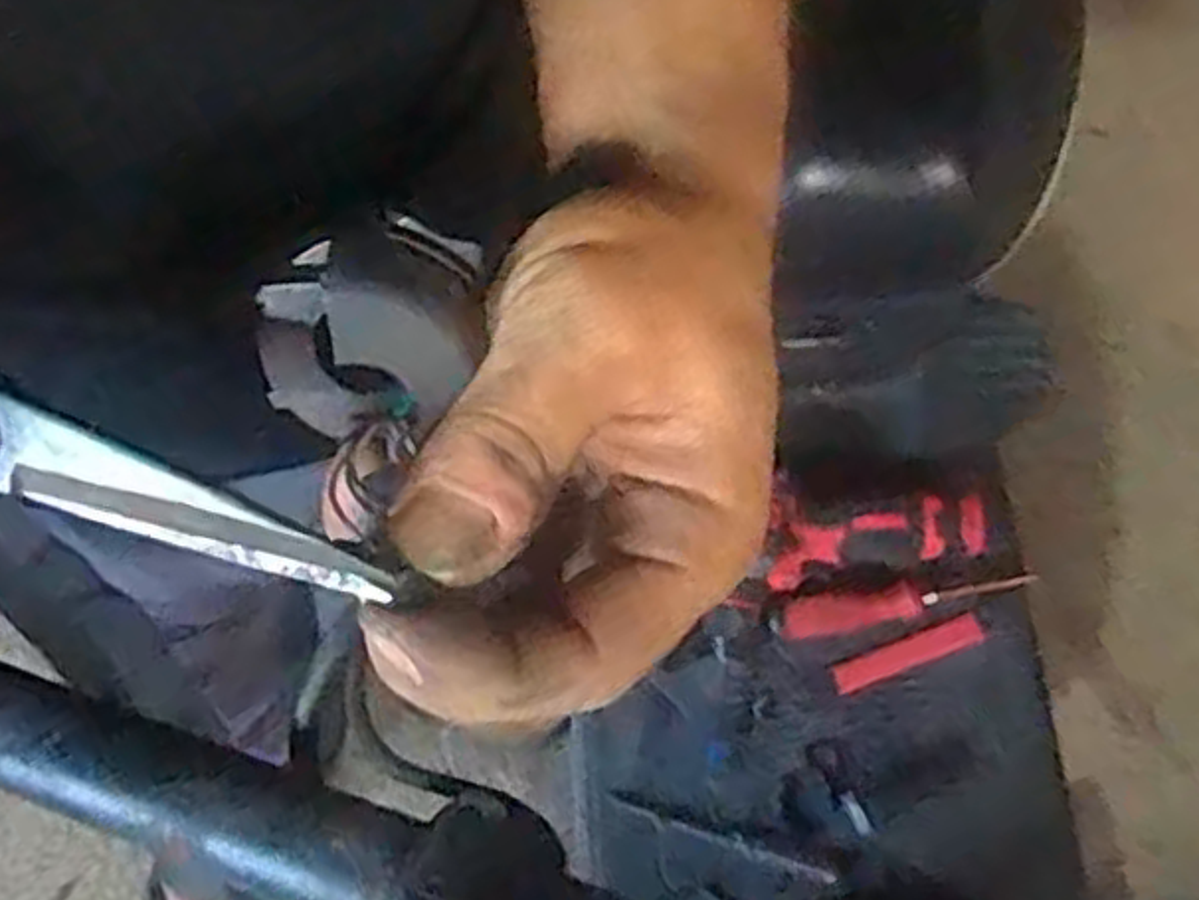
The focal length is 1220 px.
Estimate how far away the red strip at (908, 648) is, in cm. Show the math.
Edge pixels: (833, 684), (982, 625)
Real size ≈ 11.8 cm
Size in pixels = √((982 - 833)² + (684 - 625)²) = 160 px
Distance = focal length × real size / size in pixels = 1220 × 11.8 / 160 = 90.0 cm
